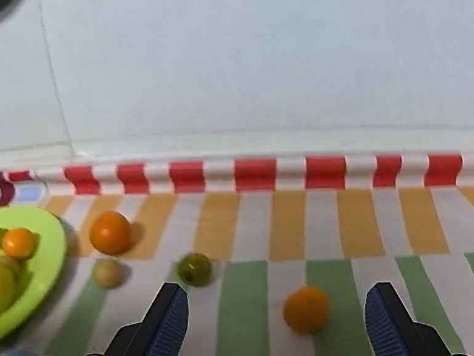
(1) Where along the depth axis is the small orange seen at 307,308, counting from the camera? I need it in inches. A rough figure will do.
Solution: 10 in
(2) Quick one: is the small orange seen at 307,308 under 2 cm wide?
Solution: nope
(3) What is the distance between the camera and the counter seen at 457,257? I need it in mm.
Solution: 313 mm
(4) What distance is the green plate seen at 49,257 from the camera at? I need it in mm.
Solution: 307 mm
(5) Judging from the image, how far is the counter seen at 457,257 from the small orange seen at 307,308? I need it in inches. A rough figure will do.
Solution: 6 in
